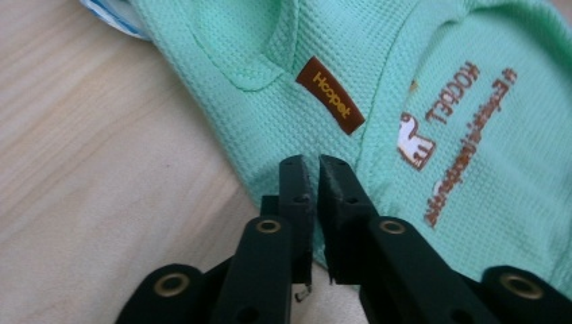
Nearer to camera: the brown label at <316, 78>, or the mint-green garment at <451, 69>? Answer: the brown label
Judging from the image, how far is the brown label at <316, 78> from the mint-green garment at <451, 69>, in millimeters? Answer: 68 mm
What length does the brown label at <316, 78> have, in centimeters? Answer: 2.7 cm
